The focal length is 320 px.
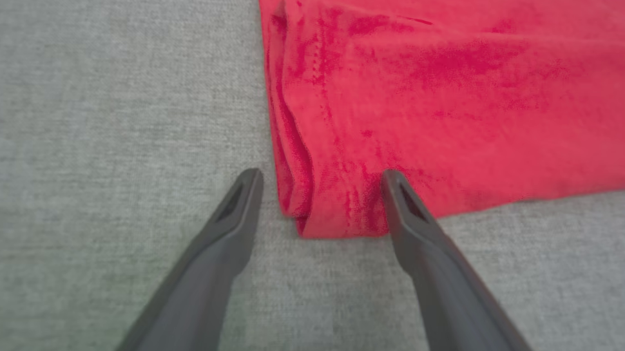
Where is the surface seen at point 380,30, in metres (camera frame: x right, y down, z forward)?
(0.028, -0.061, 0.126)

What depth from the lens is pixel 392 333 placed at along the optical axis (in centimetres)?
9.2

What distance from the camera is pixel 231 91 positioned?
11.4cm

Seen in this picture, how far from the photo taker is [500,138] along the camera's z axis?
4.58 inches

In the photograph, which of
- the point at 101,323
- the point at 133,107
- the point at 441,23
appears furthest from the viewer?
the point at 441,23

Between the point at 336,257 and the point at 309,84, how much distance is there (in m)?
0.062

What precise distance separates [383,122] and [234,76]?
58 mm

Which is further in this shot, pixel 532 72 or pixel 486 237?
pixel 532 72

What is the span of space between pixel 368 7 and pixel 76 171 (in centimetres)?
12.9

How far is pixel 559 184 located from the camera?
11.1cm

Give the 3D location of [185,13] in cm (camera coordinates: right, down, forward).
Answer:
(-5.2, -6.6, 12.6)

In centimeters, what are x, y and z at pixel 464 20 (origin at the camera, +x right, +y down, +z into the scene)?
(7.3, -7.5, 14.2)

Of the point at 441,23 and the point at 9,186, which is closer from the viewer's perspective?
the point at 9,186

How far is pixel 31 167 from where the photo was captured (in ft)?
0.320

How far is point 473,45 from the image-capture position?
4.84 inches

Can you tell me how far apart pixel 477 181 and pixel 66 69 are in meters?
0.150

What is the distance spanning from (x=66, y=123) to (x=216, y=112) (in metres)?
0.047

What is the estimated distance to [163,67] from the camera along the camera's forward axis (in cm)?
11.5

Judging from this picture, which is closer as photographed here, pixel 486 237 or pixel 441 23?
pixel 486 237

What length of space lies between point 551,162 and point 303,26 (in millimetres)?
109

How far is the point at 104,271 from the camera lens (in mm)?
90

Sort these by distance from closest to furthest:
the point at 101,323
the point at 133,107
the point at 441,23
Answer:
the point at 101,323
the point at 133,107
the point at 441,23

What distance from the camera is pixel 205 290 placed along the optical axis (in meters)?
0.069
